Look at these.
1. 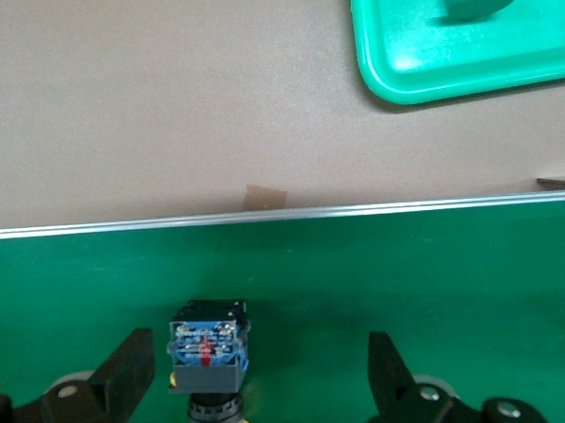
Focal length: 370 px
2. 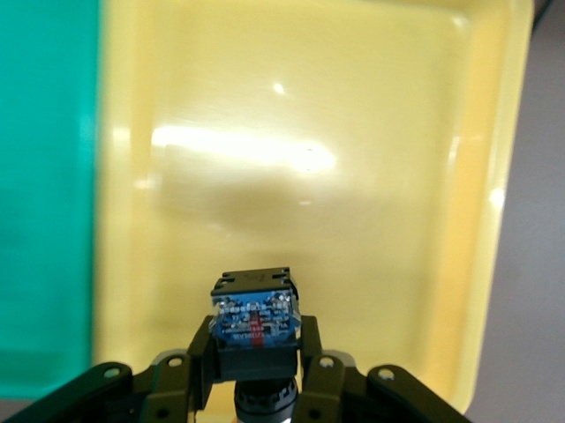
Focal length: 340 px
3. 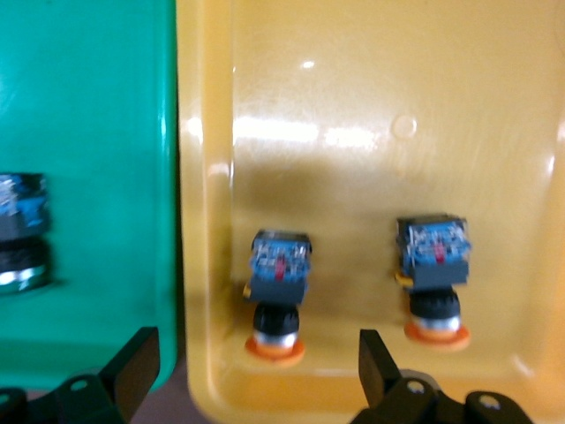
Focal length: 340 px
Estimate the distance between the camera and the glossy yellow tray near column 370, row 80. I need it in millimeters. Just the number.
211
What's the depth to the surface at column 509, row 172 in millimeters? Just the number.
218
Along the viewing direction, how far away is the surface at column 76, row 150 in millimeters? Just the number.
221
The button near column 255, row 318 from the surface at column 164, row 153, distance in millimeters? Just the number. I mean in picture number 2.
149
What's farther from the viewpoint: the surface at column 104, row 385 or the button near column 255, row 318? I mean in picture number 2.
button near column 255, row 318
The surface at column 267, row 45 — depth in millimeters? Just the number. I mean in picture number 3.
208
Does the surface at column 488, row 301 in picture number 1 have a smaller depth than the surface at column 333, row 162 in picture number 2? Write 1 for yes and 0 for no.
1
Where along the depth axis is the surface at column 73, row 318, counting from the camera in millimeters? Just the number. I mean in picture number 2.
237
